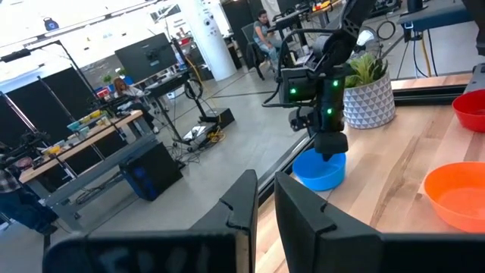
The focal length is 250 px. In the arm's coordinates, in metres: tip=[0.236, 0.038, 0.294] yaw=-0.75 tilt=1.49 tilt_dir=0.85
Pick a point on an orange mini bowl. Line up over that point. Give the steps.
Orange mini bowl: pixel (455, 181)
Where the gripper would land: below the image
Error right in the image ≈ 0.268 m
Error up in the image ≈ 0.244 m
Image right, in the arm's axes = (cos(yaw), sin(yaw)) = (cos(-0.75), sin(-0.75)) = (0.732, -0.682)
Image up, in the arm's axes = (-sin(yaw), cos(yaw)) = (0.682, 0.732)
Move = error right × image right + error up × image up = 0.268 × (0.732, -0.682) + 0.244 × (0.682, 0.732) = (0.363, -0.004) m
Goal = tip + move = (0.236, 0.038) + (0.363, -0.004) = (0.599, 0.034) m
Length of the move = √(0.363² + (-0.004)²) = 0.363 m
Lined up to begin with (within 0.02 m)? 0.363 ≥ 0.02, so no
